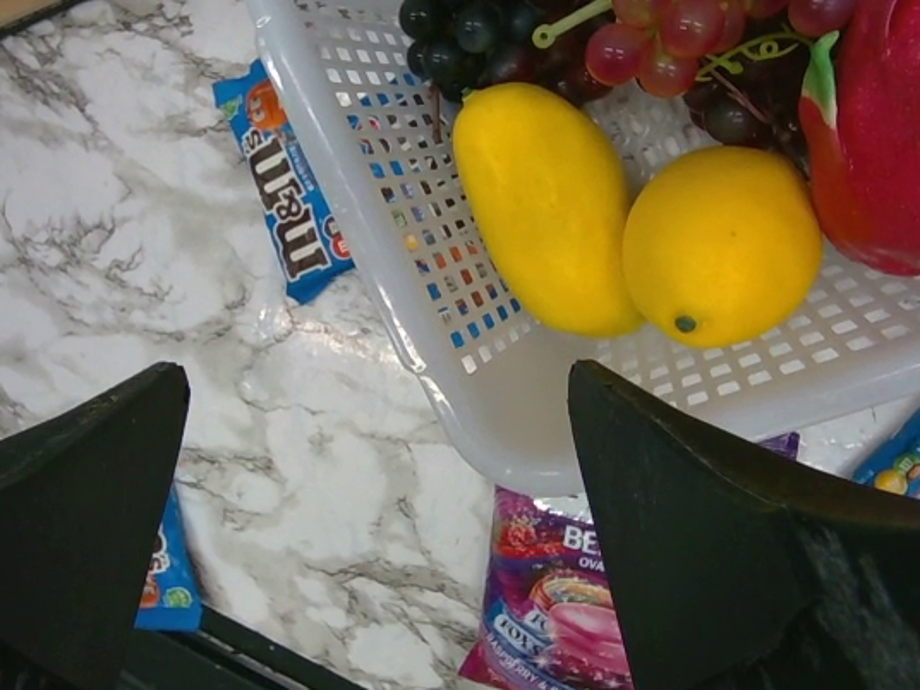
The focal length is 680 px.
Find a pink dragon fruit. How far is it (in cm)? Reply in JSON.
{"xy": [879, 114], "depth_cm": 18.5}
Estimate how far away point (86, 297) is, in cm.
43.8
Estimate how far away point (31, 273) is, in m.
0.453
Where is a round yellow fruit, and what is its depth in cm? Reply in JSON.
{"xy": [723, 242], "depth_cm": 21.8}
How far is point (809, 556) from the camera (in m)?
0.061
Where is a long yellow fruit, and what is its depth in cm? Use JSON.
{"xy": [543, 210], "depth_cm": 26.5}
